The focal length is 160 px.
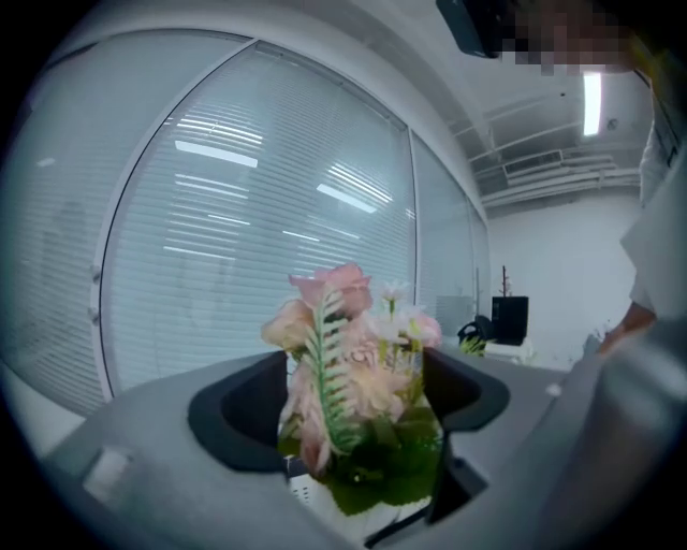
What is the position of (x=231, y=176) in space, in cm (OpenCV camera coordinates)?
(-32.3, -27.3, 35.9)

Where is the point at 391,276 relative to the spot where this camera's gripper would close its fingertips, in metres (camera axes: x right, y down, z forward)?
(0.190, -0.039, 0.586)

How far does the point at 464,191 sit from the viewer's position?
1.44m

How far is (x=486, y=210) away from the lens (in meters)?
2.14

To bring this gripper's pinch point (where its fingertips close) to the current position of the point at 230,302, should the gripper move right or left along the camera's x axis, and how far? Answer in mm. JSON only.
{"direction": "left", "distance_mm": 304}

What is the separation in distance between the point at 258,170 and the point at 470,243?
1.81 metres

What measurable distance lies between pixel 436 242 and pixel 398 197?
0.40 metres

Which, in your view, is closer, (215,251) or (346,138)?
(215,251)

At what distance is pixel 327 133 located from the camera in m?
0.55

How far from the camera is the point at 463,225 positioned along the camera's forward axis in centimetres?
130.0

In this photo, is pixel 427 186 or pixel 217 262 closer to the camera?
pixel 217 262

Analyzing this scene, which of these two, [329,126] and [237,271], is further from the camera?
[329,126]

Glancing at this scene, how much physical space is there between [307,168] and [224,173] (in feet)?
0.88

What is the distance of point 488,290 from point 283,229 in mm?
2630

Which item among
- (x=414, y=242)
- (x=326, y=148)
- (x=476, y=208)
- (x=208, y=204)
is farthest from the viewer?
(x=476, y=208)

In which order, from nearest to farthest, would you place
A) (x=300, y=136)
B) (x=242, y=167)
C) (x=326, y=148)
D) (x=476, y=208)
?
(x=242, y=167), (x=300, y=136), (x=326, y=148), (x=476, y=208)

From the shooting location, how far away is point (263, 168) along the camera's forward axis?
1.355 feet

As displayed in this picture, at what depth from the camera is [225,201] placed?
13.99 inches

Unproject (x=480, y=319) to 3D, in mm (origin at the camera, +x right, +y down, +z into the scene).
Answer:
(756, 261, 741)

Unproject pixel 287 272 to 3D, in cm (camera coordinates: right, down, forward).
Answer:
(-17.1, -0.3, 45.2)

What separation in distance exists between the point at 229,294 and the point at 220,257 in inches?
3.87

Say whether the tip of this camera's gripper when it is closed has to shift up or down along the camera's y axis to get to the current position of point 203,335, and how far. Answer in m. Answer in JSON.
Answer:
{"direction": "down", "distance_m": 0.102}

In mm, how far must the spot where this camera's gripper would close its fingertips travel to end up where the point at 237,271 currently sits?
396

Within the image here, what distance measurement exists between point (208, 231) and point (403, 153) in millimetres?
1070

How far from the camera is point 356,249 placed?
0.60 m

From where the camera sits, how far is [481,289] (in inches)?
61.54

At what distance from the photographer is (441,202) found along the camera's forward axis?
1.05 meters
